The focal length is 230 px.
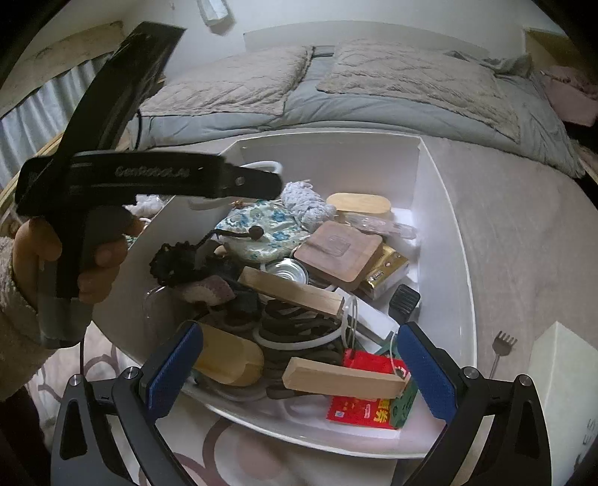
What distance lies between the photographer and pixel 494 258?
0.246 metres

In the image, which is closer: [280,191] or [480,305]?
[280,191]

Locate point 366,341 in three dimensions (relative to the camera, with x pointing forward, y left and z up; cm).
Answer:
(19.4, -5.9, -7.6)

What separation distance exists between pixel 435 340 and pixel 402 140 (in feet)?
0.762

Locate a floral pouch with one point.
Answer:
(270, 246)

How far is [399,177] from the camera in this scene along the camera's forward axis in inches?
11.04

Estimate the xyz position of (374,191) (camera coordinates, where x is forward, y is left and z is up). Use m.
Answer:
(0.311, -0.105, 0.095)

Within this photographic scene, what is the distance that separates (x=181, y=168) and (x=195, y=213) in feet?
0.603

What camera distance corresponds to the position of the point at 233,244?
0.228 meters

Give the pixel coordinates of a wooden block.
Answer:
(342, 378)

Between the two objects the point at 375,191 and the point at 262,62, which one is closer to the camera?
the point at 375,191

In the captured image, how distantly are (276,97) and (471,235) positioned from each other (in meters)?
0.684

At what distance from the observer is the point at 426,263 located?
8.06 inches

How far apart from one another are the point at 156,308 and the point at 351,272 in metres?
0.187

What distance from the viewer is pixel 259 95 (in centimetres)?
62.0

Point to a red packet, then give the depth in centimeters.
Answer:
[359, 408], 15.4 centimeters

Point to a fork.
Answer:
[501,351]

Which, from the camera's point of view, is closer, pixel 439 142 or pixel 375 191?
pixel 375 191

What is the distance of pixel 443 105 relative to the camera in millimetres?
476

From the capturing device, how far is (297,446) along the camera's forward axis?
145mm

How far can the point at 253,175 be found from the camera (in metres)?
0.129
